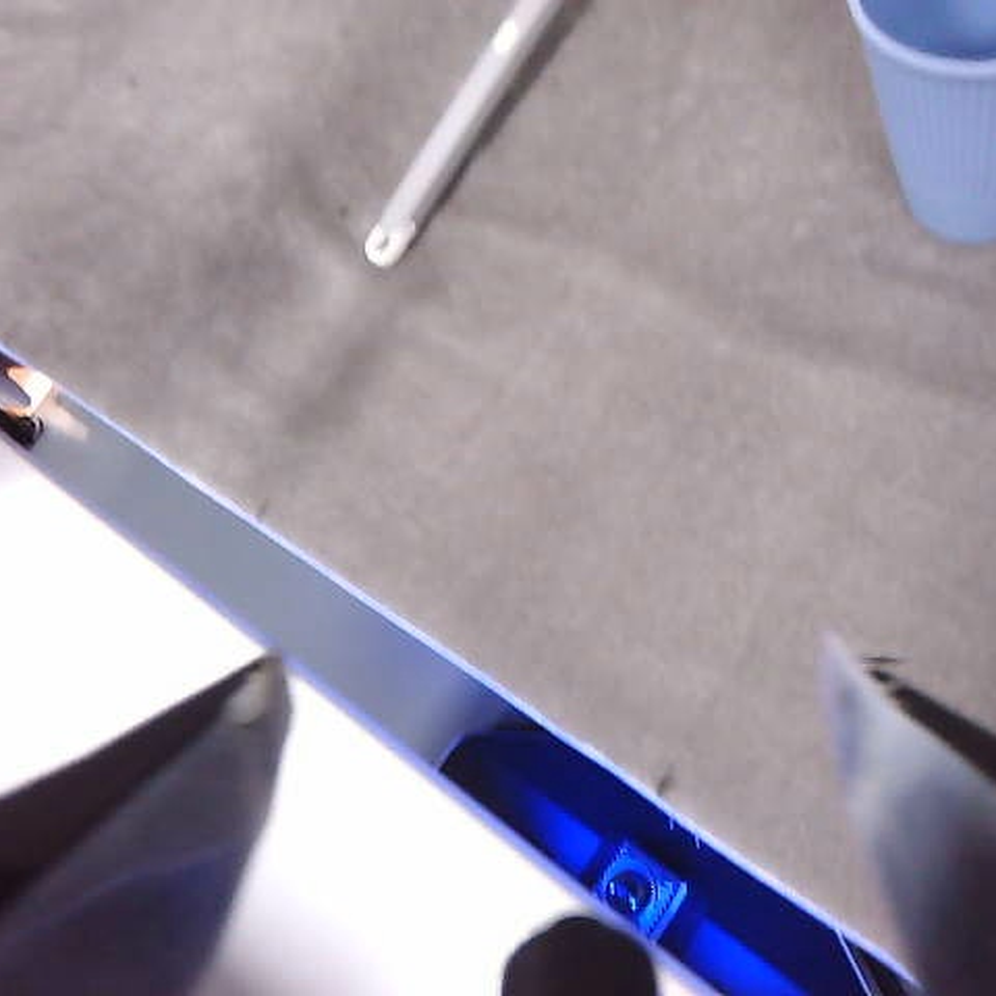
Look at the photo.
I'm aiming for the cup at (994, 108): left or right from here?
right

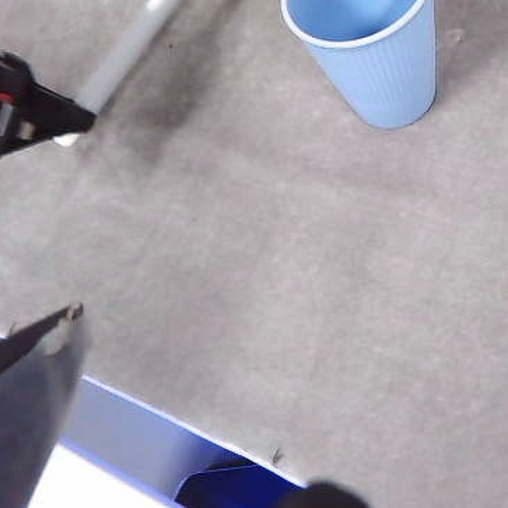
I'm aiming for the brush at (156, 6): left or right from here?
left

